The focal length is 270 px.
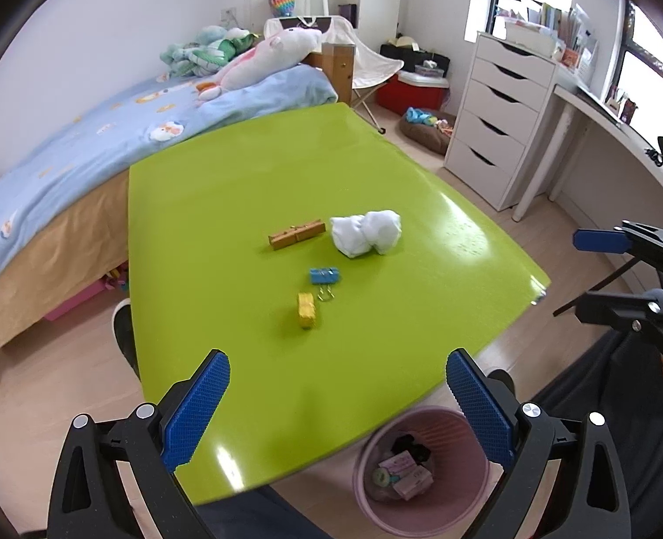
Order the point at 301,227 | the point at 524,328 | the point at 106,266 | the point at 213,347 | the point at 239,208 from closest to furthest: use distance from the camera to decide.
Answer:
the point at 213,347 < the point at 301,227 < the point at 239,208 < the point at 106,266 < the point at 524,328

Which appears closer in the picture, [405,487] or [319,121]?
[405,487]

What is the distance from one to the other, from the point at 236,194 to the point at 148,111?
712 millimetres

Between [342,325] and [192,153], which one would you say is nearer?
[342,325]

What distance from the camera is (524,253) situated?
0.983 ft

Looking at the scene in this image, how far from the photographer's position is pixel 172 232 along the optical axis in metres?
0.296

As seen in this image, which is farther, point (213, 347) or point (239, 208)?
point (239, 208)

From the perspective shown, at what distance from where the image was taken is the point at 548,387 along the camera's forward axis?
0.298 meters

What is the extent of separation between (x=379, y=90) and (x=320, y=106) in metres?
1.353

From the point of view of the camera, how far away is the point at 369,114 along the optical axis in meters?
1.311

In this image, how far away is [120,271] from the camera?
67.7 centimetres

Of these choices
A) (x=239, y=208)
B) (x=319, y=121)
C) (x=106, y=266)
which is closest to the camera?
(x=239, y=208)

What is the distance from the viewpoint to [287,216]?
0.311 m

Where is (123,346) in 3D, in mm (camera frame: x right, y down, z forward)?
(-453, 159, 437)

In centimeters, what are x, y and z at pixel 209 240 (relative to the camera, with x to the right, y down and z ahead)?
(-14.0, -3.5, 28.7)

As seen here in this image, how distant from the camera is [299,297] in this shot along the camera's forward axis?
221 millimetres

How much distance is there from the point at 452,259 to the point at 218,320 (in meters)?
0.249

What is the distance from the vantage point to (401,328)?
22.6cm

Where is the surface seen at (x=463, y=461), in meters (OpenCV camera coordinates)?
(0.227, 0.330, 0.335)

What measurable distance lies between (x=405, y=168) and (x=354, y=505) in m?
0.642

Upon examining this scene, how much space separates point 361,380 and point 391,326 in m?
0.056

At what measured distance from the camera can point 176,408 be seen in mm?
68

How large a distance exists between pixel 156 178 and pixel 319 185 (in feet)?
0.953
